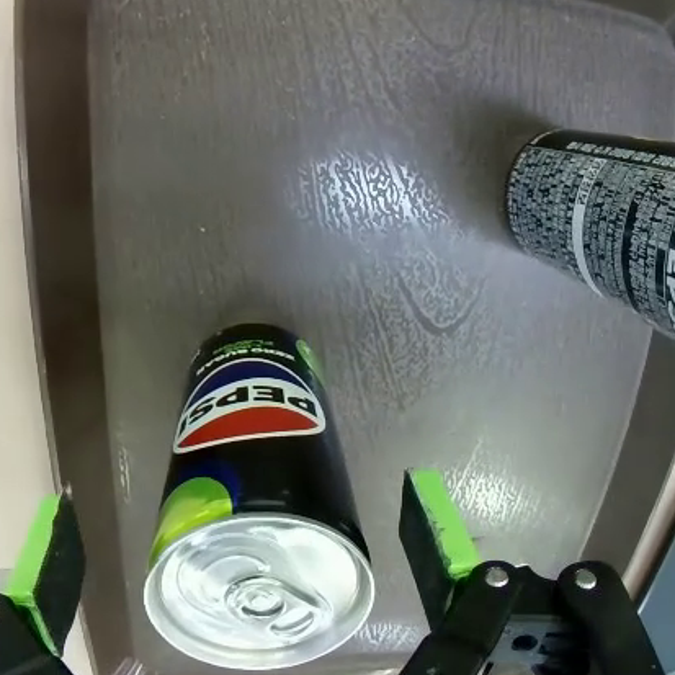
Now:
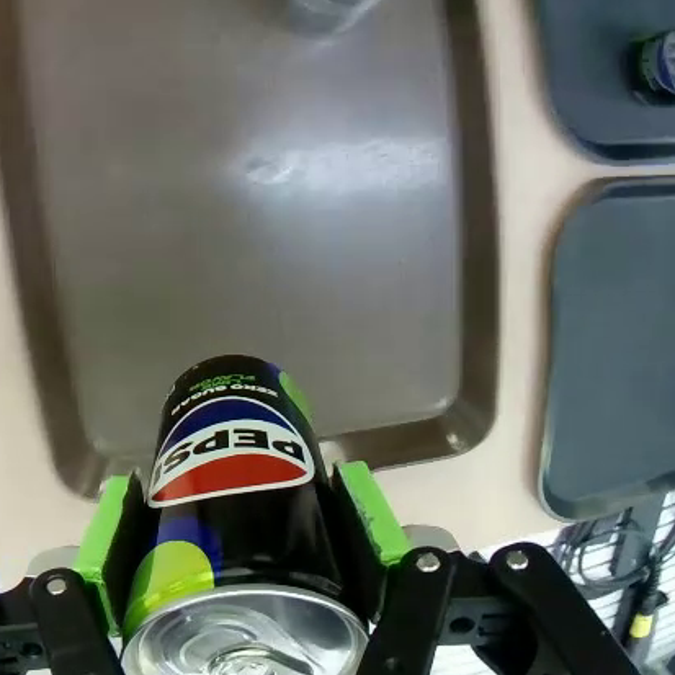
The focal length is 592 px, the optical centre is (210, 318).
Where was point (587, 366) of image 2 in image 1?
[667, 597]
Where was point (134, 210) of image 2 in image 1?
hidden
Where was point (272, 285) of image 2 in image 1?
[395, 546]
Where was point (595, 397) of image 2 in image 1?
[663, 620]
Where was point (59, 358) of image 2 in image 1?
[115, 592]
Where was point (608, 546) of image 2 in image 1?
out of view
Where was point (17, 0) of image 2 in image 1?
[99, 112]
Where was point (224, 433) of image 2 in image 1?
moved
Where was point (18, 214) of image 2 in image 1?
[80, 449]
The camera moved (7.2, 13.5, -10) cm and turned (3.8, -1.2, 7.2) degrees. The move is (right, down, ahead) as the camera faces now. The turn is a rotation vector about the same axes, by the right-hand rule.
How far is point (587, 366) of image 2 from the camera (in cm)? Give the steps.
Same point in image 1: (667, 597)
Lens distortion: too large to triangulate
Depth by eye ≈ 36.8 cm
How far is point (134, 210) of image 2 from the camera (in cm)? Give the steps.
Same point in image 1: hidden, so can't triangulate
Depth by eye ≈ 34.2 cm
